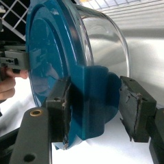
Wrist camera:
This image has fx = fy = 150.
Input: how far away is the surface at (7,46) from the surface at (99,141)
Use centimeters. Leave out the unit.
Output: 21.3
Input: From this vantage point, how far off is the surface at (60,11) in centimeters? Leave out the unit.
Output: 9.4
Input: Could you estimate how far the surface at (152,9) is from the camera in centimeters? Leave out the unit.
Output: 22.4
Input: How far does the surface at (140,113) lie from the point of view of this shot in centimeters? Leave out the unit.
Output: 7.3
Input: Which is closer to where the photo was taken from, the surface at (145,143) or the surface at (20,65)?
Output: surface at (145,143)
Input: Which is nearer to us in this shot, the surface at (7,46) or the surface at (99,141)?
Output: surface at (99,141)
